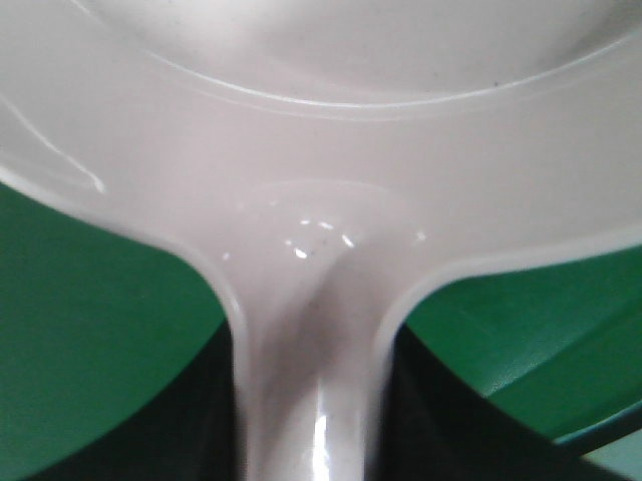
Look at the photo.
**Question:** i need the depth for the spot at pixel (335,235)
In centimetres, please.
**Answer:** Its depth is about 11.4 centimetres.

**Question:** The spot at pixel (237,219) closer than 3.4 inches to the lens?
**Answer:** nope

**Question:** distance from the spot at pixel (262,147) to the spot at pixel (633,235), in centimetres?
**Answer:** approx 10.0 centimetres

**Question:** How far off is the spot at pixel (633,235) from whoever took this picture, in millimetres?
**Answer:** Around 131 millimetres.

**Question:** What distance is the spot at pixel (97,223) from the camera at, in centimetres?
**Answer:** 16.1 centimetres from the camera.

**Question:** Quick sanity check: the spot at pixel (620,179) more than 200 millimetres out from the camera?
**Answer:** nope

